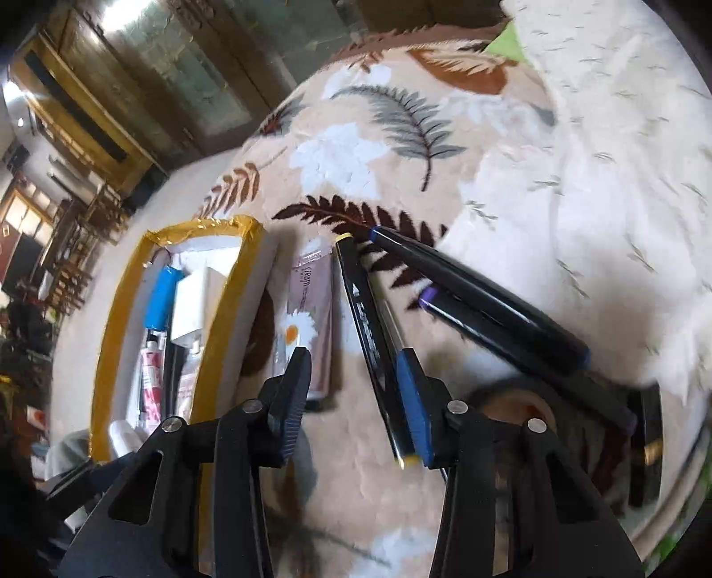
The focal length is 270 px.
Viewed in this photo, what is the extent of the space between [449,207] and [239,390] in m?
0.195

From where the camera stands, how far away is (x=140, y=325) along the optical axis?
24.5 centimetres

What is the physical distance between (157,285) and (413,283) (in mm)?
252

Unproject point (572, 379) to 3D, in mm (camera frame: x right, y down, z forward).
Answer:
(105, 42, 95)

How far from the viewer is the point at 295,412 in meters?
0.086

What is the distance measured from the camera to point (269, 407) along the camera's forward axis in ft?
0.255

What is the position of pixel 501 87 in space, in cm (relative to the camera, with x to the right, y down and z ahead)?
(15.2, -20.9, 19.3)

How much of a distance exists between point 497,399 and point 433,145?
0.634ft

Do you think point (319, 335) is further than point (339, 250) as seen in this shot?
No

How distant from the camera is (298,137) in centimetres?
27.9

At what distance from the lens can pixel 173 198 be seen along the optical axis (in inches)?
63.82

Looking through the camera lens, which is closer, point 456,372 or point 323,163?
point 456,372

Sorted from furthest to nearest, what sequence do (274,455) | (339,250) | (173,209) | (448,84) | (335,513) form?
(173,209), (448,84), (339,250), (335,513), (274,455)

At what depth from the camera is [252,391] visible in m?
0.173

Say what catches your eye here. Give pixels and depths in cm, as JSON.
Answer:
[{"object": "daisy tube", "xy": [312, 311], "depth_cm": 16.8}, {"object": "tape roll", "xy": [516, 409], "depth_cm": 10.1}]

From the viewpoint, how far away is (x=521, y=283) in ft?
0.394

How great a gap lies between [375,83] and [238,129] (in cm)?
143.1

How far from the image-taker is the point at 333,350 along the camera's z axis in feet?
0.543
